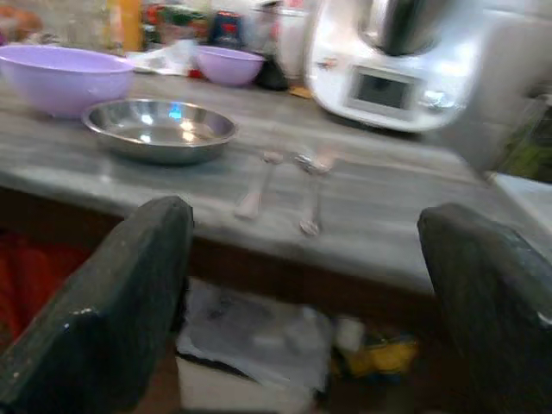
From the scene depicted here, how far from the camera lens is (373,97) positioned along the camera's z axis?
626mm

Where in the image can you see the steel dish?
[159, 129]

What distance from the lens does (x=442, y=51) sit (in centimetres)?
64.8

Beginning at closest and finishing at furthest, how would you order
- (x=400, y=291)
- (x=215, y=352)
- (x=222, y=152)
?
(x=400, y=291) < (x=222, y=152) < (x=215, y=352)

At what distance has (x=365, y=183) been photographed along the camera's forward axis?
40.3 cm

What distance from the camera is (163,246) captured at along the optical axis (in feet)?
0.253

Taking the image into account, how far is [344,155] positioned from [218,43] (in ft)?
1.778

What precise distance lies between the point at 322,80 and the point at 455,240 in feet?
1.988

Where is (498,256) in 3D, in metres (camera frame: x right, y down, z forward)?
(0.042, 0.010, 0.067)

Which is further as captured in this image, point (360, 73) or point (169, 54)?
point (169, 54)

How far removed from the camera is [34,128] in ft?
1.266

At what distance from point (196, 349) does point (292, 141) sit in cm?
52.0

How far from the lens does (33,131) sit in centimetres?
37.8

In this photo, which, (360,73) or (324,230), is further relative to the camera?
(360,73)

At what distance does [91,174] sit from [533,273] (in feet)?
1.093

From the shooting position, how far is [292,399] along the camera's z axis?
29.91 inches

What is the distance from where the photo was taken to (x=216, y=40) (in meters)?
0.849

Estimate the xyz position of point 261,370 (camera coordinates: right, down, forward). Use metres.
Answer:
(-0.033, 0.354, 0.741)
